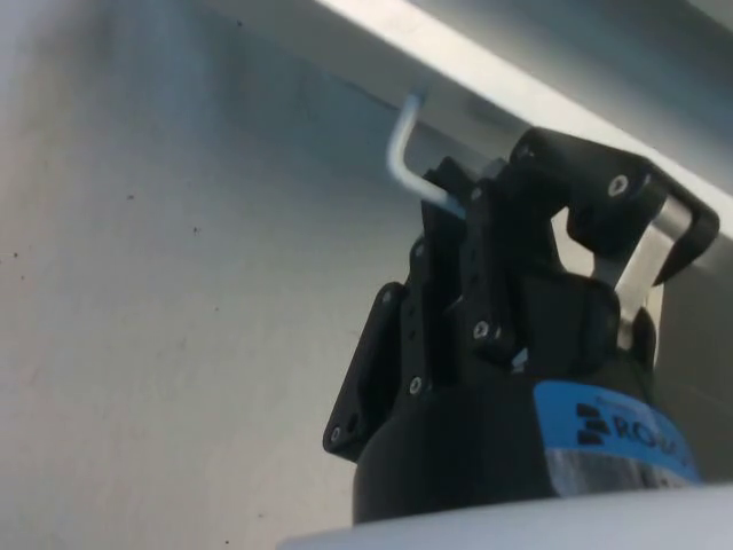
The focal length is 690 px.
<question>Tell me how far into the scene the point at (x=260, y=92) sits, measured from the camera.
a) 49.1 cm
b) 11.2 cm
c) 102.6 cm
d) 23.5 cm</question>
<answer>a)</answer>
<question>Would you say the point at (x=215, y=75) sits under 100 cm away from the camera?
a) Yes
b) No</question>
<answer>a)</answer>
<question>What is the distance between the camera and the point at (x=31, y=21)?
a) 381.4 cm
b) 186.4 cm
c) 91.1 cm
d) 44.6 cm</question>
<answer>d)</answer>
